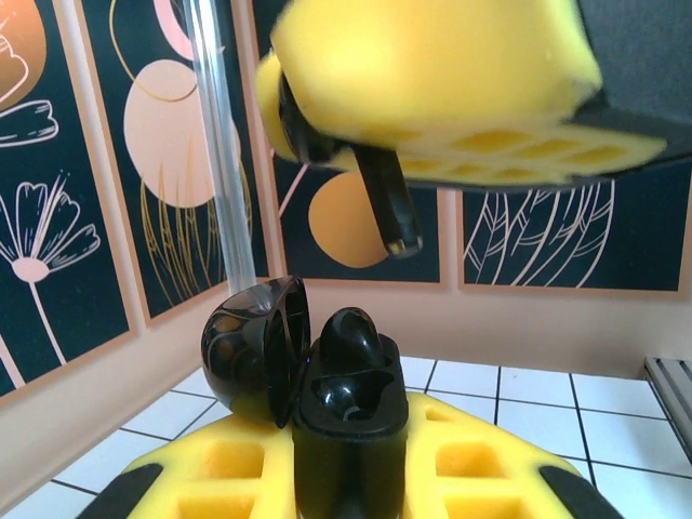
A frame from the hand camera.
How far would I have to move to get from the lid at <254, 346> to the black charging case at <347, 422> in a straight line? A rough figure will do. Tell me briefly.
Around 2 cm.
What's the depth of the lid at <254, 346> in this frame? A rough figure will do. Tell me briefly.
It's roughly 8 cm from the lens.
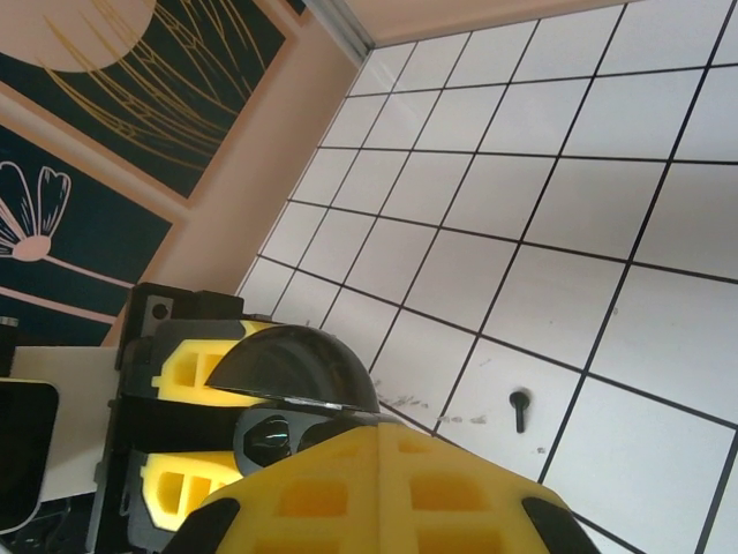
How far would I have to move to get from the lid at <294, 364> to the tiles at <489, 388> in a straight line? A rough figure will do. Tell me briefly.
Around 34 cm.
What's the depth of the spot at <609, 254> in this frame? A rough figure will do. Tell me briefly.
It's roughly 39 cm from the lens.
